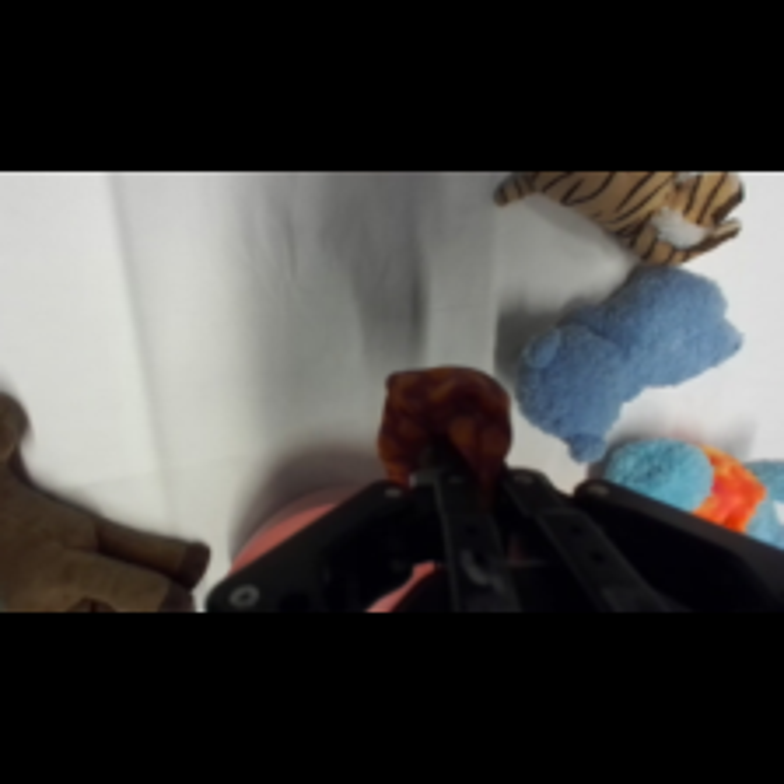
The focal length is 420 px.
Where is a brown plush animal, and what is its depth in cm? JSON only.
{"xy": [663, 215], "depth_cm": 24.5}
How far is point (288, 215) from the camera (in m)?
0.264
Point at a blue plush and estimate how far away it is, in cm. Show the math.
Position in the image: (666, 327)
Endpoints: (536, 422), (716, 284)
Apparent size = √((716 - 536)² + (422 - 284)²) = 227 px
Actual size ≈ 14.5 cm
Distance from the camera = focal length × actual size / apparent size = 420 × 14.5 / 227 = 26.8 cm
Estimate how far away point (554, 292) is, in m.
0.299
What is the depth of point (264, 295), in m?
0.275
